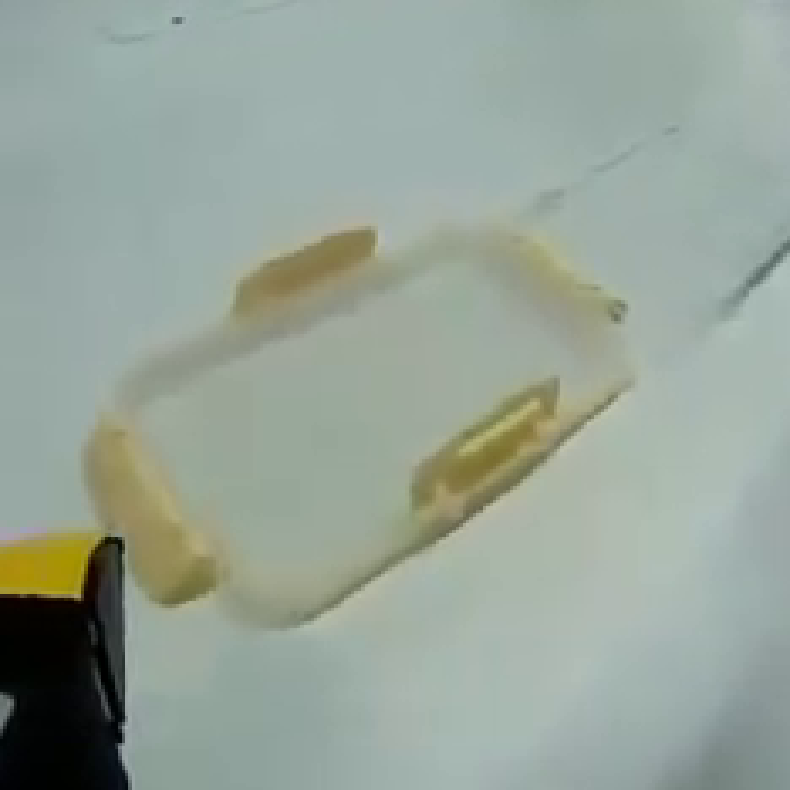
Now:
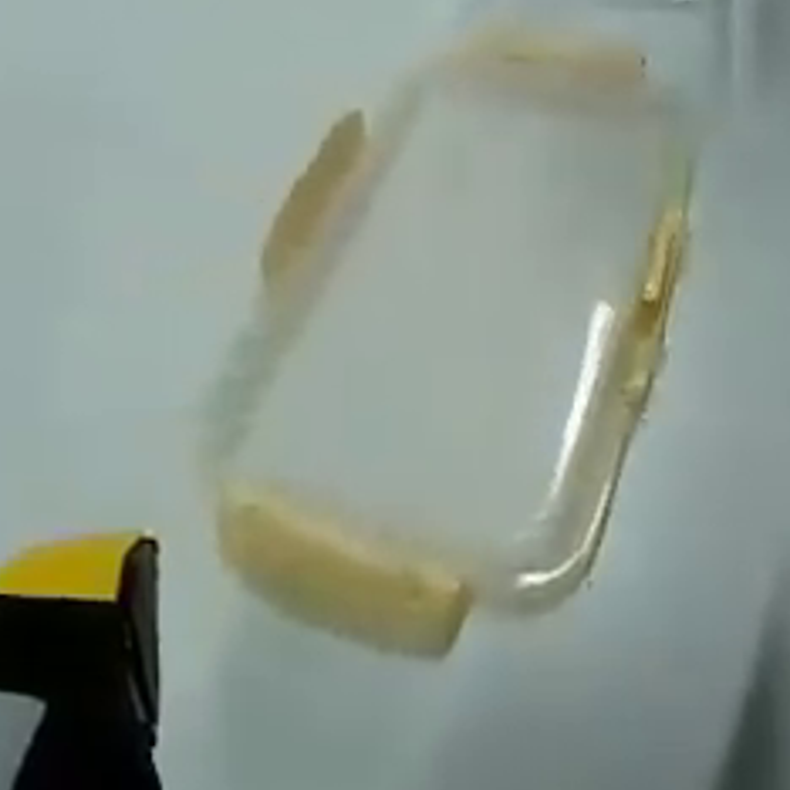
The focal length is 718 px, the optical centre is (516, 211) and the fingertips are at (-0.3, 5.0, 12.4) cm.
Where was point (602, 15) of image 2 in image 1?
[624, 259]
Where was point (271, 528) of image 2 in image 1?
[119, 451]
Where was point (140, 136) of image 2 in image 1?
[234, 172]
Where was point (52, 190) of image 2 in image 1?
[151, 173]
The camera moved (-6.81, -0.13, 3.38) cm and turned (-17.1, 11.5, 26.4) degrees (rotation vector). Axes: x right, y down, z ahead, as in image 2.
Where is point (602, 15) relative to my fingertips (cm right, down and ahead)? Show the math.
Same point in image 1: (624, 259)
Lens distortion: small
With the camera's turn undone = (624, 259) rotated by (17.1, -11.5, -26.4) degrees = (445, 28)
Shift in x = 445 - 602 = -157 px
Pixels from centre = 445 - 516 = -71 px
Depth = (focal length * move right - pixels from centre * move ahead) / shift = (718 * (-6.81) - (-71) * 3.38) / (-157) = (-4889.58 - (-239.98)) / (-157) = -4649.6 / (-157) = 29.6 cm
Right of the camera ~ 3.6 cm
Down from the camera ~ -8.4 cm
Offset = (right, down, depth) - fingertips = (3.6, -8.4, 29.6) - (-0.3, 5.0, 12.4) = (3.9, -13.4, 17.2) cm
Between the fingers? no
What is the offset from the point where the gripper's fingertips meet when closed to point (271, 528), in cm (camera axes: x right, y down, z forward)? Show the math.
Same point in image 1: (119, 451)
Lens distortion: too large to triangulate
Depth ~ 16.3 cm
Right of the camera ~ -6.3 cm
Down from the camera ~ 8.1 cm
Offset = (right, down, depth) - fingertips = (-6.3, 8.1, 16.3) - (-0.3, 5.0, 12.4) = (-6.0, 3.1, 3.9) cm
Between the fingers? no
